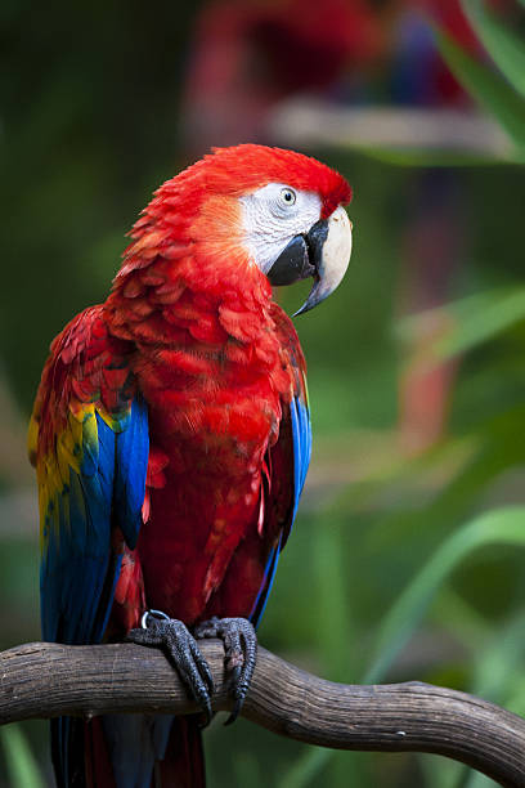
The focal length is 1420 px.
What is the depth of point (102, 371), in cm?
86.6
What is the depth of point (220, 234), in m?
0.826
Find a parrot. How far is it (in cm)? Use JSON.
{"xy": [183, 442], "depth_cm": 86.5}
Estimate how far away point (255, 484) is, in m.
0.898
